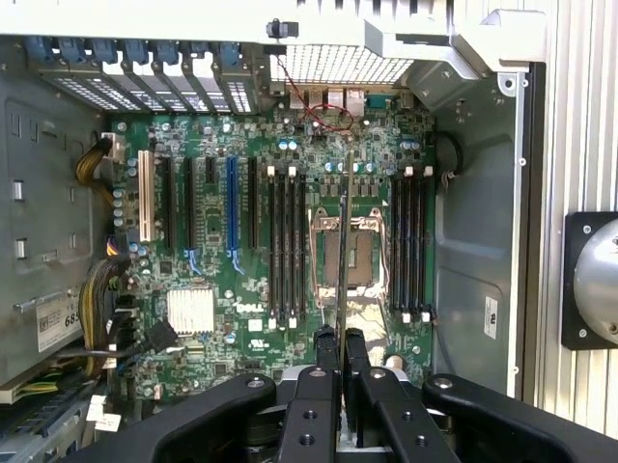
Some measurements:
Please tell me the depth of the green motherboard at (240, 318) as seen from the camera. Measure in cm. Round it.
Approx. 38 centimeters
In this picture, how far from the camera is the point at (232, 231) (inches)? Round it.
Approx. 15 inches
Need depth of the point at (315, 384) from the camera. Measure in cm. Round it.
Approx. 10 centimeters
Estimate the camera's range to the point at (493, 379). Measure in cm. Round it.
Approx. 28 centimeters
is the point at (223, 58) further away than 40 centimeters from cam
No
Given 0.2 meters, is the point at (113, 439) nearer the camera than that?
Yes
